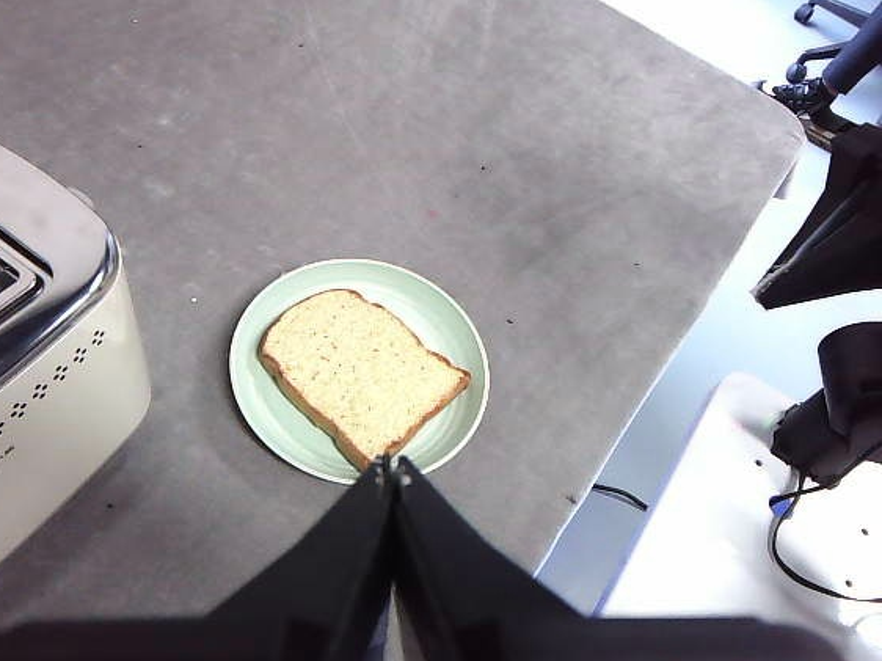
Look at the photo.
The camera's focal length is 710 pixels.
Comparing the toaster with the mint-green plate, the nearer to the camera is the toaster.
From the viewpoint of this photo, the bread is 54.7 centimetres away.
The true width of the bread is 14.1 centimetres.
